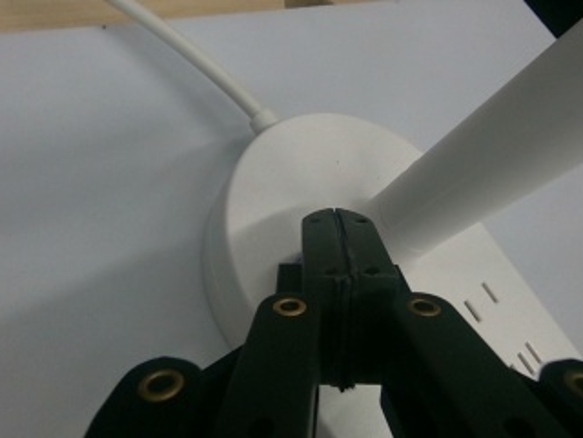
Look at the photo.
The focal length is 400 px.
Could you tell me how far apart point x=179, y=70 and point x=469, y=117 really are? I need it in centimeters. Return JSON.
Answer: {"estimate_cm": 12.1}
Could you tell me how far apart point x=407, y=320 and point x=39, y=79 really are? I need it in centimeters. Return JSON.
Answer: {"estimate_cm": 14.3}
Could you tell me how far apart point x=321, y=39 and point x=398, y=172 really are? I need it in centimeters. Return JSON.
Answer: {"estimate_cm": 11.3}
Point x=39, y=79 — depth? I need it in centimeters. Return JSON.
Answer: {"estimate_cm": 13.7}
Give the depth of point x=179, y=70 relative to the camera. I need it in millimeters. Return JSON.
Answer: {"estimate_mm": 164}
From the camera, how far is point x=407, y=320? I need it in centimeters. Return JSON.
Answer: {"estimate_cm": 6.7}
